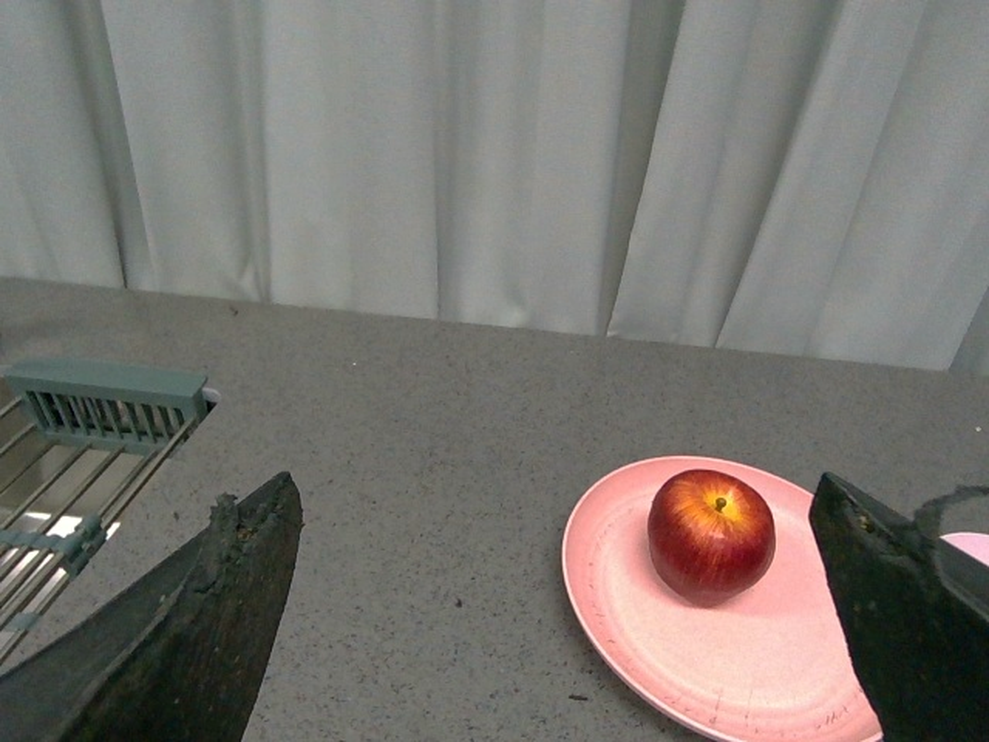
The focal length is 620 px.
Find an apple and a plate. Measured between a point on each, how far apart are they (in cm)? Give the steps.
Apple: pixel (713, 529), depth: about 37.5 cm
Plate: pixel (753, 668), depth: about 37.6 cm
Difference across the image: about 9.0 cm
Depth difference = 37.6 - 37.5 = 0.1 cm
Straight-line distance = sqrt(difference across the image^2 + depth difference^2) = sqrt(9.0^2 + 0.1^2) = 9.0 cm
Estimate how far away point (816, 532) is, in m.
0.099
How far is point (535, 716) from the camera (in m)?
0.351
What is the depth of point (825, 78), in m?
0.543
